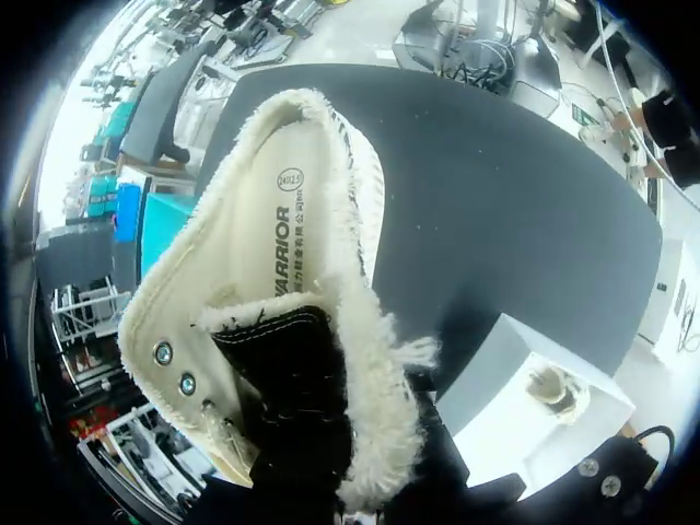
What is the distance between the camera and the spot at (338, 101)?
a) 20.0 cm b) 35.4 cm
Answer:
b)
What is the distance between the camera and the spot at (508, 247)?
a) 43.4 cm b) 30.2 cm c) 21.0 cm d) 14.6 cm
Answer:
b)
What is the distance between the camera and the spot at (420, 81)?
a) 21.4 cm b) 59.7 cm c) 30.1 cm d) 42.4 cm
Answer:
c)
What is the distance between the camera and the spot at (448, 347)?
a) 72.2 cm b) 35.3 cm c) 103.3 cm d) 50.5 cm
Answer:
b)
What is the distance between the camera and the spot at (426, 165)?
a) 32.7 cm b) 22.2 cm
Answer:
a)
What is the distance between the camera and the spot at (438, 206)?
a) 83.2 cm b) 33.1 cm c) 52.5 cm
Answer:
b)
